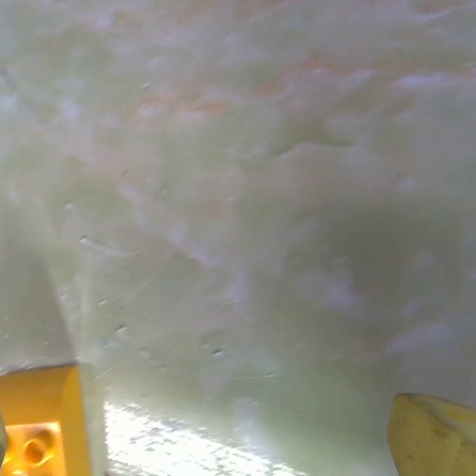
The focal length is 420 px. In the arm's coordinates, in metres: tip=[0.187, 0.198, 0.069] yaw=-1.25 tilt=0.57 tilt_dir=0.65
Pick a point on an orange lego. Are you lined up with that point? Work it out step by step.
Orange lego: pixel (46, 475)
Where the gripper would land: (228, 374)
Offset right in the picture ≈ -0.059 m
Offset up in the picture ≈ -0.030 m
Picture right, in the arm's axes = (cos(yaw), sin(yaw)) = (cos(-1.25), sin(-1.25)) = (0.315, -0.949)
Picture up, in the arm's axes = (-sin(yaw), cos(yaw)) = (0.949, 0.315)
Move = offset right × picture right + offset up × picture up = -0.059 × (0.315, -0.949) + (-0.030) × (0.949, 0.315) = (-0.047, 0.047) m
Goal = tip + move = (0.187, 0.198) + (-0.047, 0.047) = (0.140, 0.245) m
Length of the move = √((-0.047)² + 0.047²) = 0.066 m
Lined up (within 0.02 m)? 0.066 ≥ 0.02, so no
